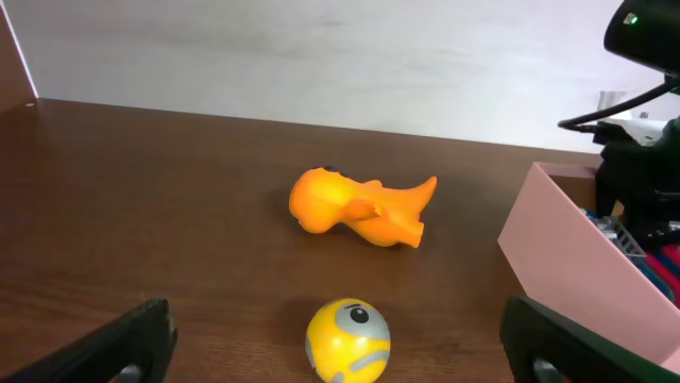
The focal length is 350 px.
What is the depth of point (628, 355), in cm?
6.2
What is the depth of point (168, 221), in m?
0.366
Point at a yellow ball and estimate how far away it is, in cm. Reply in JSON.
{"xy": [350, 340], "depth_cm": 21.7}
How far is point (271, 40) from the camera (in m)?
0.549
